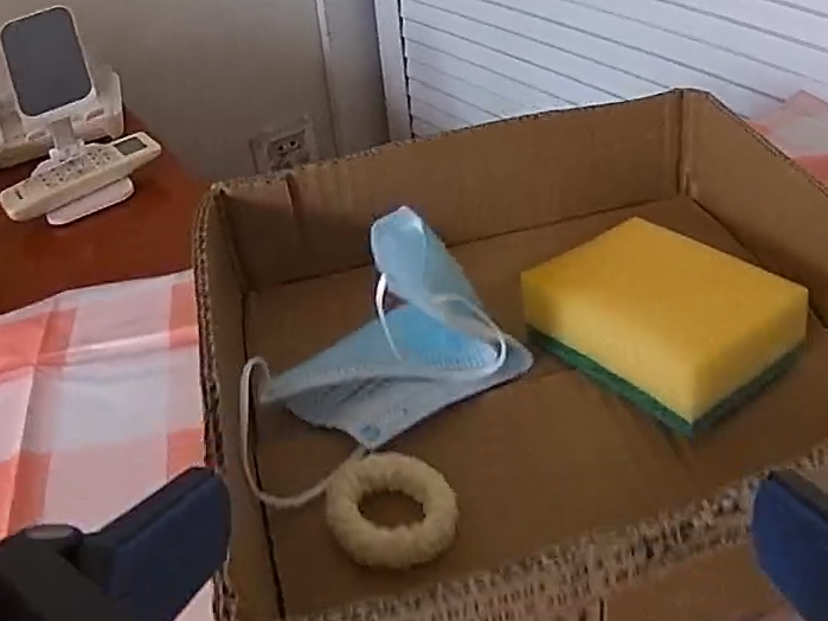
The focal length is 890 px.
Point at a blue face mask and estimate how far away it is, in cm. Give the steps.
Location: (427, 354)
Opposite edges: (301, 416), (468, 281)
Apparent size = √((468 − 301)² + (416 − 281)²) = 215 px
Actual size ≈ 8.2 cm
Depth = focal length × actual size / apparent size = 890 × 8.2 / 215 = 33.9 cm
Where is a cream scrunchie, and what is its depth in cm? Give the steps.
Location: (399, 548)
Opposite edges: (326, 511), (457, 511)
Apparent size = 457 − 326 = 131 px
Actual size ≈ 4.4 cm
Depth = focal length × actual size / apparent size = 890 × 4.4 / 131 = 29.9 cm
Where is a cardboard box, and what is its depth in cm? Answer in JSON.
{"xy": [597, 552], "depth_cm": 21.1}
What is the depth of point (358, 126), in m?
1.08
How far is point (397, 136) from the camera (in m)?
1.07
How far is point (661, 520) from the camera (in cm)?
21.7
